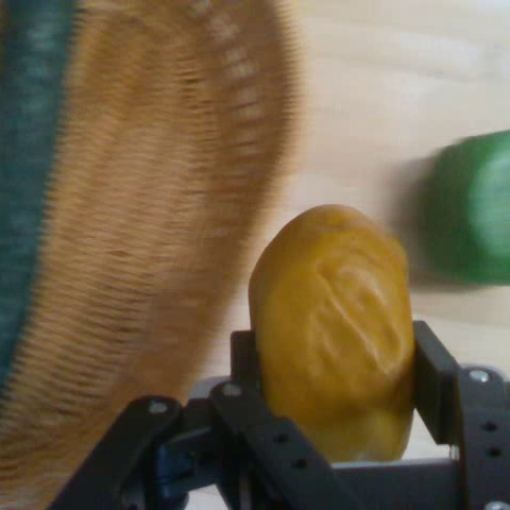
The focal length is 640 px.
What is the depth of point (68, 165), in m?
0.376
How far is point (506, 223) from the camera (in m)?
0.326
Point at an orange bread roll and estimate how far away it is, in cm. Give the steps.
Position in the image: (337, 319)
Opposite edges: (256, 340), (412, 329)
Size in the image = √((412 - 256)² + (340 - 329)²) = 156 px
Real size ≈ 4.0 cm
Distance = focal length · real size / size in the image = 640 · 4.0 / 156 = 16.4 cm
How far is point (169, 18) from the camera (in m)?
0.381
